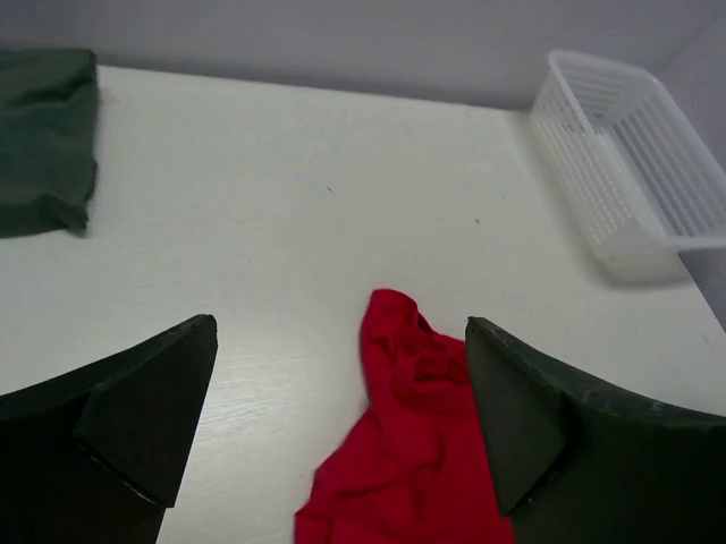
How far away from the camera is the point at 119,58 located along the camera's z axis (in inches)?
19.85

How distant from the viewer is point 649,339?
1.998 feet

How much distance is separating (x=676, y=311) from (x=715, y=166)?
24.1 cm

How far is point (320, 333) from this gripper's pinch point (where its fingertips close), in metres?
0.30

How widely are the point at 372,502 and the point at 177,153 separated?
0.40 metres

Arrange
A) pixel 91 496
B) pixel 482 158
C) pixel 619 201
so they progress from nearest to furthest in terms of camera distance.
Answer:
pixel 91 496 → pixel 619 201 → pixel 482 158

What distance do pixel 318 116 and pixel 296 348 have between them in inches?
12.53

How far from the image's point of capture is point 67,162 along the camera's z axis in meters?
0.40

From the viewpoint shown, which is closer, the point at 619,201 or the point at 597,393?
the point at 597,393

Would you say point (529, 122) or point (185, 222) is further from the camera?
point (529, 122)

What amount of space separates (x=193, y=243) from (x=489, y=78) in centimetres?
52.5

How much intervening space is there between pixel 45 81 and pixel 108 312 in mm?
231

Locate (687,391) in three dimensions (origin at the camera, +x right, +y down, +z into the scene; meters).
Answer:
(0.445, 0.154, 0.588)

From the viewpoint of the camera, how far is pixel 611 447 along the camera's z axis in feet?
0.21

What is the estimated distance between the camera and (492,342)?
119 mm

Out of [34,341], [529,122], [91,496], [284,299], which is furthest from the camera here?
[529,122]

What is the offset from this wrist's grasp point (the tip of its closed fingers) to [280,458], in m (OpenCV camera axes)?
(-0.058, 0.139, 0.229)

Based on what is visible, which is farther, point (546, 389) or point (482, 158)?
point (482, 158)

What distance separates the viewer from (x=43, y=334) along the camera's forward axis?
0.36 metres

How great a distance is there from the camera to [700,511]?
0.05 metres

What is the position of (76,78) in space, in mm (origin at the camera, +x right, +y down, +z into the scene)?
(-269, -191, 426)

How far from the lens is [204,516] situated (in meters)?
0.34

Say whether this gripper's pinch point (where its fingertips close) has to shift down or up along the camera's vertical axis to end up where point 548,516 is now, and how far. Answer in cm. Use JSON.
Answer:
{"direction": "down", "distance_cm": 3.0}

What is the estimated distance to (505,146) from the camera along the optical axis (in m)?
0.70

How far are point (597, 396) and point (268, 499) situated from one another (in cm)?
34.4

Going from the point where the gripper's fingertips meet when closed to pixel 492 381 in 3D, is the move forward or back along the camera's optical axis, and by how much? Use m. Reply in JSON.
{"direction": "back", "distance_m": 0.031}

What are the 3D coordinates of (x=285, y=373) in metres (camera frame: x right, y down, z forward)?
(-0.064, 0.090, 0.414)
